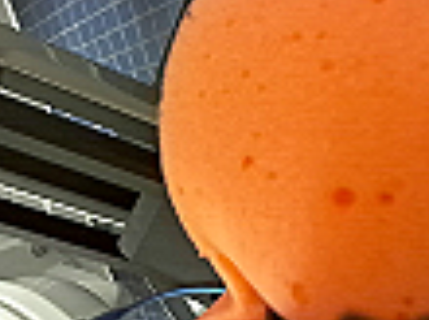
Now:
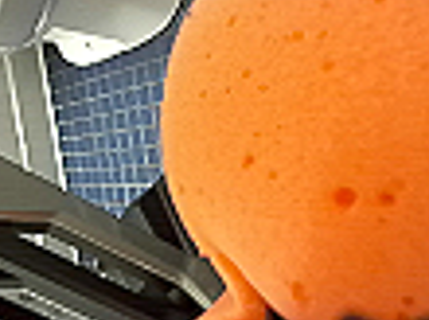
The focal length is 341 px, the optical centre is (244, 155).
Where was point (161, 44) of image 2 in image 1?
out of view
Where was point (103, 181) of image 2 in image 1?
hidden
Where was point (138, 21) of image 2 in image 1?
out of view
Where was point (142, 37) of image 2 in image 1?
out of view
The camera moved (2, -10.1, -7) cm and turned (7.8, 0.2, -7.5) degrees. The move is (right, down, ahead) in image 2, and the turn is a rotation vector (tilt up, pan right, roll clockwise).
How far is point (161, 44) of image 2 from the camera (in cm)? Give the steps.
In image 1: out of view, so can't triangulate
Depth by eye ~ 83.5 cm
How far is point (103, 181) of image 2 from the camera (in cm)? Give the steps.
In image 1: hidden, so can't triangulate
Depth by eye ~ 103.6 cm
